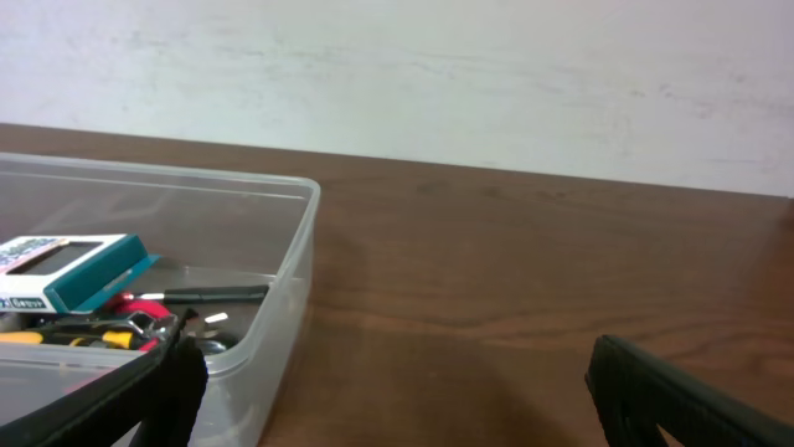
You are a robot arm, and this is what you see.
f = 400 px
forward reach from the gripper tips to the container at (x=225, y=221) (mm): 242
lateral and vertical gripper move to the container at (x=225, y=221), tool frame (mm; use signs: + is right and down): -146, 72
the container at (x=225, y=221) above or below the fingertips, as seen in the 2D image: above
